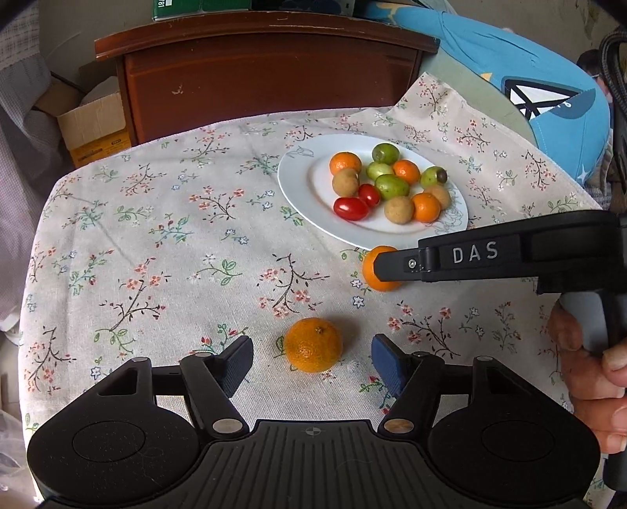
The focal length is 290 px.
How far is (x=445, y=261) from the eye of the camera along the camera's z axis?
4.32 inches

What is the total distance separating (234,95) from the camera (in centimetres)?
32.5

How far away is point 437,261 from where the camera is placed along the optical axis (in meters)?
0.114

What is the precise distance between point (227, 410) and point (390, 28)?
46.9 centimetres

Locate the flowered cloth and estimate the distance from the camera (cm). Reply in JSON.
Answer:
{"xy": [164, 234], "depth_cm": 23.2}

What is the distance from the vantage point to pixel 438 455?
4.8cm

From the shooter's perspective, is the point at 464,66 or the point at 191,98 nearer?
the point at 191,98

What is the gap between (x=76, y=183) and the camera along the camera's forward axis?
0.833 ft

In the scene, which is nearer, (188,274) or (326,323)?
(326,323)

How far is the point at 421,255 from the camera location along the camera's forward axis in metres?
0.119

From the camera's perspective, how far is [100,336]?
164mm

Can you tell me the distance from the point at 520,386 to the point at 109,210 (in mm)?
340

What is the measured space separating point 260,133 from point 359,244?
214mm

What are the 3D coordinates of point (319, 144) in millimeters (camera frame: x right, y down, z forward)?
(6, -150, 325)

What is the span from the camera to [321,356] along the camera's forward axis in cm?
15.9

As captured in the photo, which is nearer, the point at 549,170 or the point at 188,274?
the point at 188,274

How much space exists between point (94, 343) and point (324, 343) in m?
0.163

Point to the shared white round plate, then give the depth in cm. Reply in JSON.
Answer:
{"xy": [297, 183], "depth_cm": 26.9}

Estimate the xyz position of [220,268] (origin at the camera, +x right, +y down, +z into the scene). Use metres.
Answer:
(-0.072, -0.001, 0.217)
